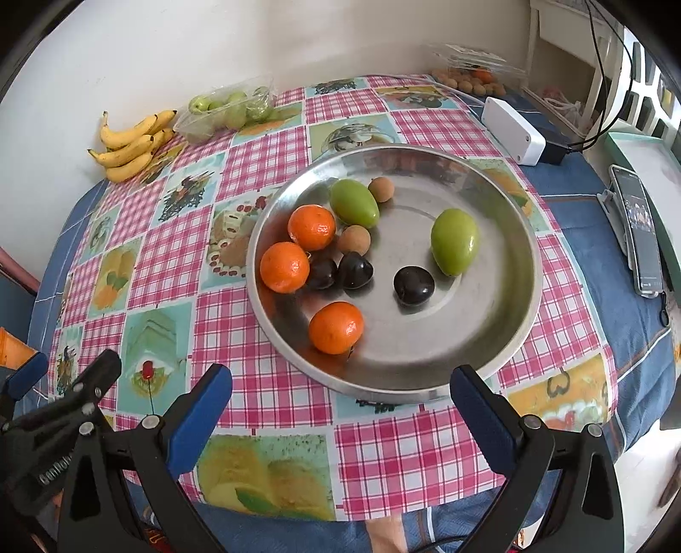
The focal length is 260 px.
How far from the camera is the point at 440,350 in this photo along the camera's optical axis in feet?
0.583

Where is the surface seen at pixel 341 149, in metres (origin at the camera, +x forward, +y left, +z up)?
(0.290, -0.002, 0.178)

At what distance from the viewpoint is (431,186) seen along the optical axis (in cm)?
23.8

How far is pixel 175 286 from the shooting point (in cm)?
24.3

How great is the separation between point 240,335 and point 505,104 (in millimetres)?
442

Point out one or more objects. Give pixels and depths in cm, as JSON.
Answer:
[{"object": "tray", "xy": [502, 323], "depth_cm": 16.5}]

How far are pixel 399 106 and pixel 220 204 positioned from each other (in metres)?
0.301

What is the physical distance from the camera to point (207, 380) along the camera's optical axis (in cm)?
8.8

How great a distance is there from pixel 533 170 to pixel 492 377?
272mm

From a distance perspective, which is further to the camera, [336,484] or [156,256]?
[156,256]

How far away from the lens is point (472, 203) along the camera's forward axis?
0.218 m

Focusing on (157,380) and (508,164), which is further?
(508,164)

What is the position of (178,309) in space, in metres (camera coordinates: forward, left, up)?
(0.231, 0.165, -0.017)

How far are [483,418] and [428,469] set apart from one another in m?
0.101

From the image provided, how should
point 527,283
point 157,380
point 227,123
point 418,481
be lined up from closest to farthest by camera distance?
point 418,481
point 527,283
point 157,380
point 227,123

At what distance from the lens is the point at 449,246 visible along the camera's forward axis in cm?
18.0

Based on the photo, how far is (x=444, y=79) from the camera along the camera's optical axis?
34.0 centimetres

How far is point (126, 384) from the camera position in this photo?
0.201 meters
